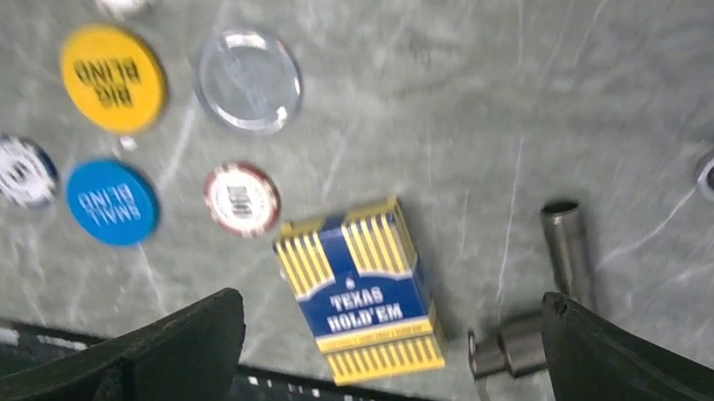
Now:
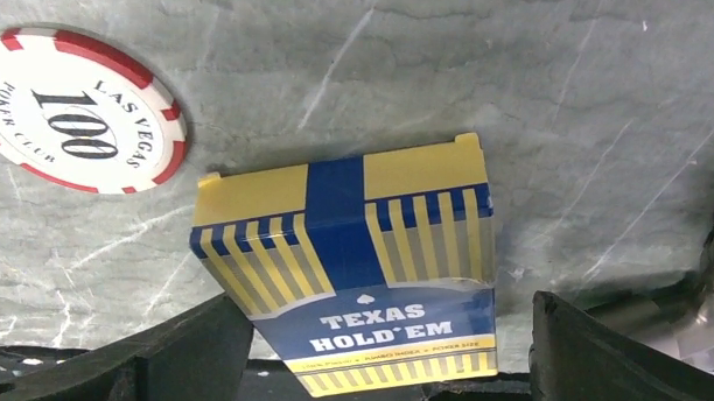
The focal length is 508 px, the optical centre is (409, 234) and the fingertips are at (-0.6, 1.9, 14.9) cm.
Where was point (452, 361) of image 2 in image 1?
[411, 347]
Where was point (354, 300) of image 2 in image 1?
[344, 282]
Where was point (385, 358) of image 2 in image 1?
[371, 340]
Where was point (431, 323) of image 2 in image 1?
[388, 304]
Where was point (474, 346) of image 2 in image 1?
[420, 330]
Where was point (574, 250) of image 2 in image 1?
[479, 275]
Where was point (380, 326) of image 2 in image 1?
[361, 306]
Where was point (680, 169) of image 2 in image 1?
[511, 215]
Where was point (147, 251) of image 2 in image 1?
[258, 274]
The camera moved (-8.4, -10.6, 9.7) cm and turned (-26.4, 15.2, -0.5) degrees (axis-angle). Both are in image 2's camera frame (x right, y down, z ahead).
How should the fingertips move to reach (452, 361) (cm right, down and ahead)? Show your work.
Match in image 1: (411, 347)
Lens distortion: small
Without the rotation = (411, 347) rotated by (26.4, -15.2, 0.5) degrees = (270, 106)
Shift in y = 106 - 361 = -255 px
Pixels from centre = 106 - 234 = -128 px
Depth = (focal length * move down - pixels from centre * move ahead) / shift = (508 * (-10.6) - (-128) * 9.7) / (-255) = (-5384.8 - (-1241.6)) / (-255) = -4143.2 / (-255) = 16.2 cm
Right of the camera = (x - centre x) * depth / focal length = (452 - 409) * 16.2 / 508 = 1.4 cm
Down from the camera = (y - centre y) * depth / focal length = (361 - 234) * 16.2 / 508 = 4.0 cm
From the fingertips = (right, down, depth) - fingertips = (1.4, 4.0, 16.2) - (-0.6, 1.9, 14.9) = (2.0, 2.1, 1.3) cm
If I closed now, would that point be between the fingertips? no
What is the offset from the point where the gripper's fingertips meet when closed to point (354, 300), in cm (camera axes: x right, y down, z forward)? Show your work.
Match in image 1: (344, 282)
Lens distortion: small
Without the rotation = (344, 282) rotated by (26.4, -15.2, 0.5) degrees = (187, 30)
Shift in y = 30 - 300 = -270 px
Pixels from centre = 30 - 234 = -204 px
Depth = (focal length * move down - pixels from centre * move ahead) / shift = (508 * (-10.6) - (-204) * 9.7) / (-270) = (-5384.8 - (-1978.8)) / (-270) = -3406 / (-270) = 12.6 cm
Right of the camera = (x - centre x) * depth / focal length = (354 - 409) * 12.6 / 508 = -1.4 cm
Down from the camera = (y - centre y) * depth / focal length = (300 - 234) * 12.6 / 508 = 1.6 cm
From the fingertips = (right, down, depth) - fingertips = (-1.4, 1.6, 12.6) - (-0.6, 1.9, 14.9) = (-0.8, -0.3, -2.3) cm
If I closed now, would that point be between the fingertips? no
